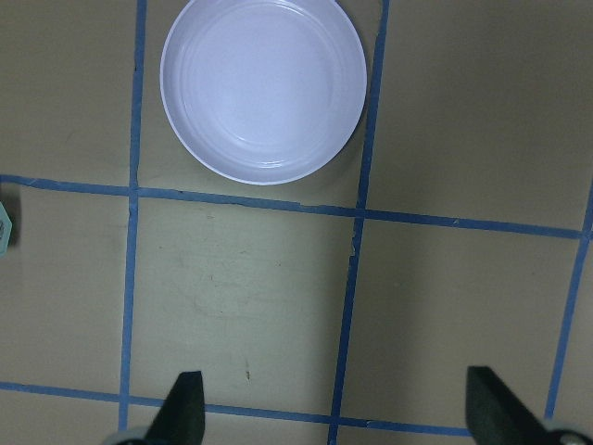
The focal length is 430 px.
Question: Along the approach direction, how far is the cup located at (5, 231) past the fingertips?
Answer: 298 millimeters

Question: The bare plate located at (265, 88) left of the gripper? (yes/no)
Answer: Yes

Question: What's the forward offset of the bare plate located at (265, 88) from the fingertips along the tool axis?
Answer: 298 millimeters

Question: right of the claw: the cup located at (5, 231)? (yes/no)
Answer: No

